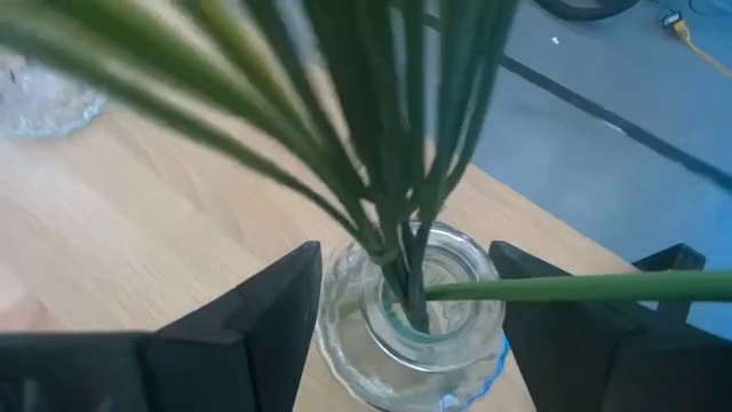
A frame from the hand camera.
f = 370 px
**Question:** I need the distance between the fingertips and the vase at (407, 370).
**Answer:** 3.0 centimetres

